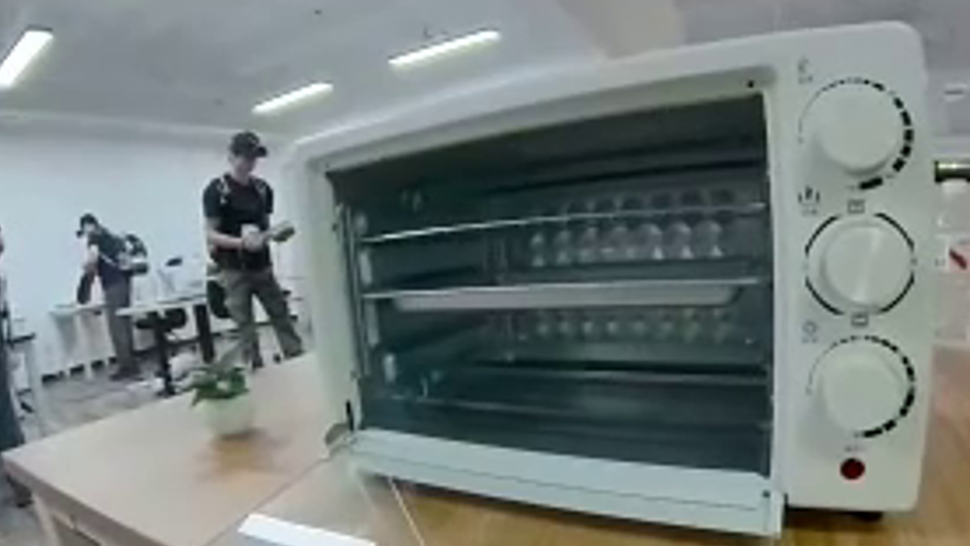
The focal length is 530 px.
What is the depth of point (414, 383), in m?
0.477
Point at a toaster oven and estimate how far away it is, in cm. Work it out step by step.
Location: (642, 285)
Opposite edges: (603, 66), (656, 518)
Apparent size = √((656 − 603)² + (518 − 66)²) = 455 px
Physical size ≈ 25.8 cm
Depth = focal length × physical size / apparent size = 530 × 25.8 / 455 = 30.1 cm
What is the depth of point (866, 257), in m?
0.225
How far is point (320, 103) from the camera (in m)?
5.837
